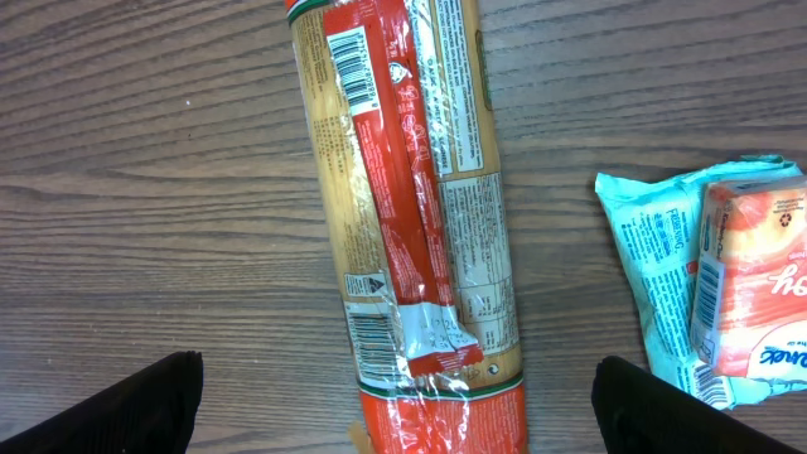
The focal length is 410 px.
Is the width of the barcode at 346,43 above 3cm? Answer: nope
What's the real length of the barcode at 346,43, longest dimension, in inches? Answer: around 1.3in
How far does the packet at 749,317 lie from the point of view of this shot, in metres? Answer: It's roughly 0.150m from the lens.
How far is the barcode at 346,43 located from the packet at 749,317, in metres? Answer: Looks like 0.185m.
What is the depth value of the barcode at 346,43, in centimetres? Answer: Its depth is about 16.1cm.
